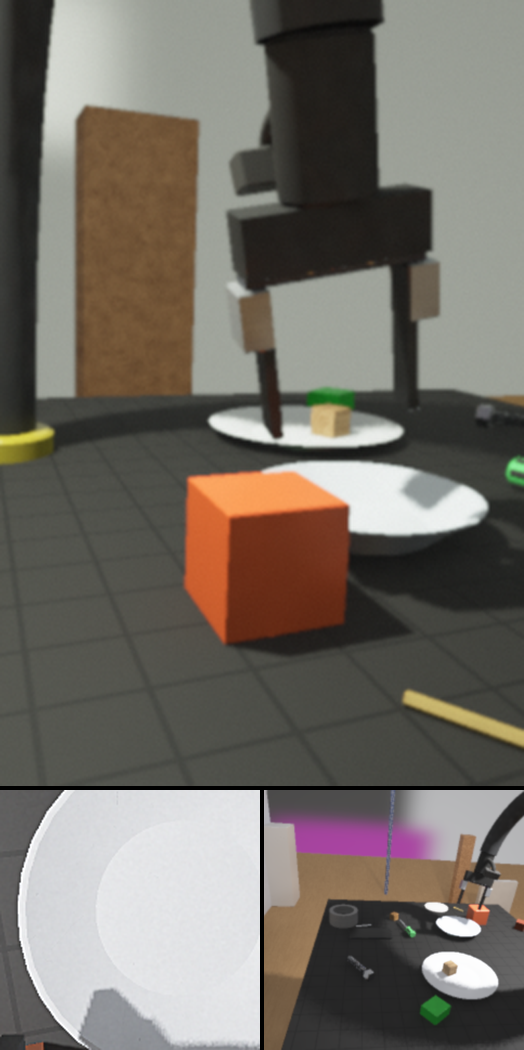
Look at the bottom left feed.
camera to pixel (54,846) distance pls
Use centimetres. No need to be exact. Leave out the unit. 19
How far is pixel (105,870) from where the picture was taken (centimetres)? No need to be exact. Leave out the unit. 21
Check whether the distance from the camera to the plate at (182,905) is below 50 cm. Yes.
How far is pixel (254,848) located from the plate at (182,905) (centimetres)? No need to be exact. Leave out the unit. 5
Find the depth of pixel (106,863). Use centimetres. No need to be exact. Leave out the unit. 21
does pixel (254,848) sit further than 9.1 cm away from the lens Yes.
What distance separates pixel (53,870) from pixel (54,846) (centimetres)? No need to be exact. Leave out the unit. 1
